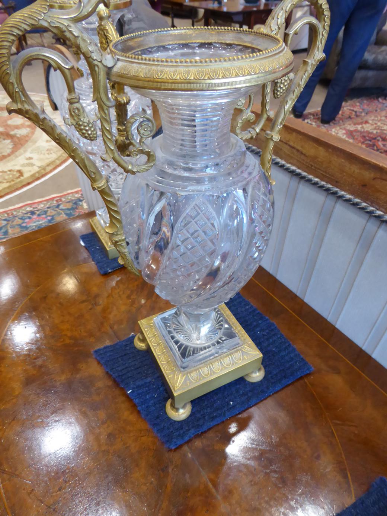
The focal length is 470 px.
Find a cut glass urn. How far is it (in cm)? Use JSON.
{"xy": [197, 201], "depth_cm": 44.9}
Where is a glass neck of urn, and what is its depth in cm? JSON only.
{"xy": [196, 124], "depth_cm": 43.5}
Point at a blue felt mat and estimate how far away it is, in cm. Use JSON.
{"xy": [218, 398], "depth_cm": 59.0}
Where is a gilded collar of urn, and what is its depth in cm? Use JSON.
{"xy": [197, 59], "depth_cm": 36.1}
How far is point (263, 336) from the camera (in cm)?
66.5
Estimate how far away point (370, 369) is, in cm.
62.8
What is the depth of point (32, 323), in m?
0.688
